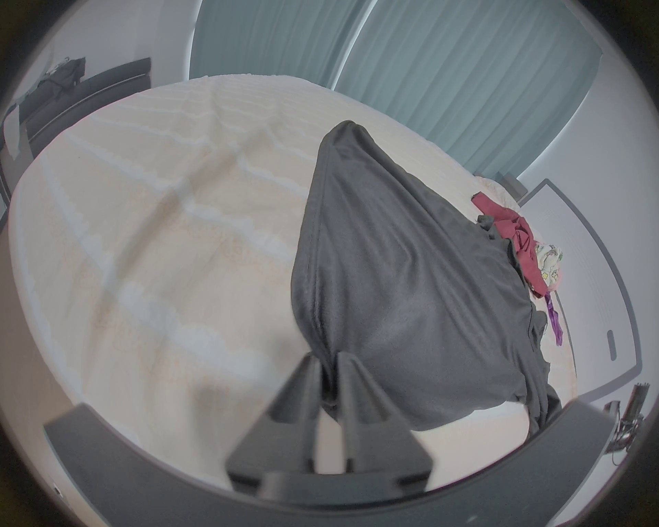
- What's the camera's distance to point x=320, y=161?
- approx. 19.9 centimetres
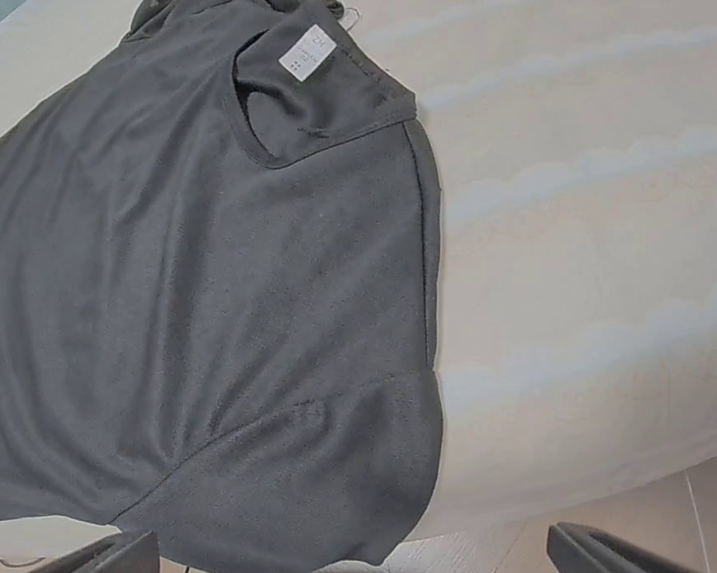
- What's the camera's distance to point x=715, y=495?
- approx. 40.4 centimetres
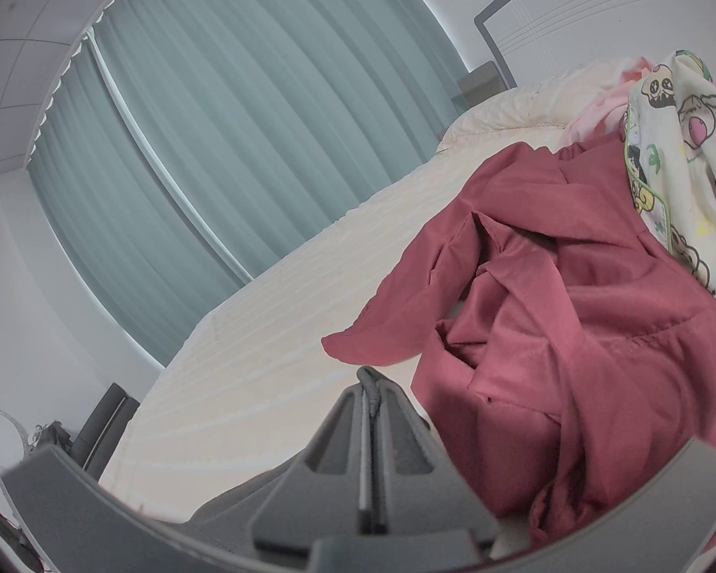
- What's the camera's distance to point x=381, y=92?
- approx. 95.2 centimetres
